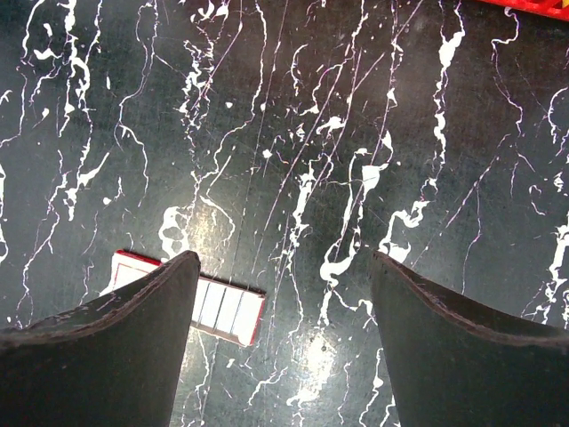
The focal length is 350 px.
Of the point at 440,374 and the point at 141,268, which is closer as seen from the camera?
the point at 440,374

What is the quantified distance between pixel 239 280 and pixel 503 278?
19.7 cm

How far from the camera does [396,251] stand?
0.854 ft

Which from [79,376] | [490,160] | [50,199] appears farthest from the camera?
[50,199]

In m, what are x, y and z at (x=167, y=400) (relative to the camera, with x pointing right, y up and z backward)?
(-0.039, -0.059, -0.111)

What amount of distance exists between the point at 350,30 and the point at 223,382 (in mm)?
289

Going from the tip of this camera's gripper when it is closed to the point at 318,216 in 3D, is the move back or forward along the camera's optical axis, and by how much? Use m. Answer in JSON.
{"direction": "forward", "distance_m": 0.116}

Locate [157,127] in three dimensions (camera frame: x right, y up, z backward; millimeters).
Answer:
(-104, 71, -276)

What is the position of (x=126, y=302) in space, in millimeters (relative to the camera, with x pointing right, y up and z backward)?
(-43, -22, -91)

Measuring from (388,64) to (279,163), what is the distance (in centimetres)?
11.0

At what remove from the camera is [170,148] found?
276mm

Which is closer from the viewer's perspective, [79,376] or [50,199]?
[79,376]

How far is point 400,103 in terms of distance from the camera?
25.8 centimetres

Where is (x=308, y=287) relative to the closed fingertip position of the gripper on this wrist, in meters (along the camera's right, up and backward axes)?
(0.017, -0.035, -0.118)

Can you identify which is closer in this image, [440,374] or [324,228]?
[440,374]

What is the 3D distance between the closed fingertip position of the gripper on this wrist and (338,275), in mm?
125

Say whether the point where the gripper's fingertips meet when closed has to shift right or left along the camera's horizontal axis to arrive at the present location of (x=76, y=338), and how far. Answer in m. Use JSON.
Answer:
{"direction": "left", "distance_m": 0.037}

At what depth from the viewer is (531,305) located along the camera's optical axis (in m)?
0.25

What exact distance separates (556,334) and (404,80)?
0.23 metres

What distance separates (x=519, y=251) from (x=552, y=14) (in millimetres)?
163

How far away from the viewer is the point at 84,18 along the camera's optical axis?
28.1 cm

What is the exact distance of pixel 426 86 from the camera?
257 mm

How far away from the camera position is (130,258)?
0.27 meters

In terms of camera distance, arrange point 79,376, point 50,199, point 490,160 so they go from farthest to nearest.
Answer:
1. point 50,199
2. point 490,160
3. point 79,376

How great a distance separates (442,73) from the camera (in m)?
0.26

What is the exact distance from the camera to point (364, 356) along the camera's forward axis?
10.37 inches

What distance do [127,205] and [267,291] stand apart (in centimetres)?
13.2
